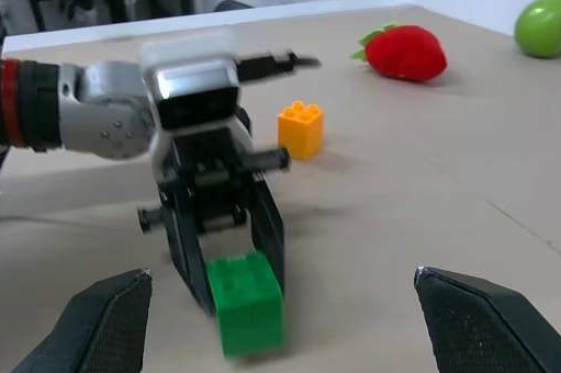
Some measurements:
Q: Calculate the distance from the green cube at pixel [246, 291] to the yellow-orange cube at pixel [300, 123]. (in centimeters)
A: Around 21.0 centimeters.
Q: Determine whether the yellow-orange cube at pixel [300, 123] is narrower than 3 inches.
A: yes
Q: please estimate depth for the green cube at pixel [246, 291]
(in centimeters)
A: Maybe 20.9 centimeters.
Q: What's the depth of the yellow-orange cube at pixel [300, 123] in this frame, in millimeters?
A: That's 372 millimeters.
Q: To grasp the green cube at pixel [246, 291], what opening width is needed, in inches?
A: 1.2 inches or so.
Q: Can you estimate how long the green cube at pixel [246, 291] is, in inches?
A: My estimate is 1.9 inches.
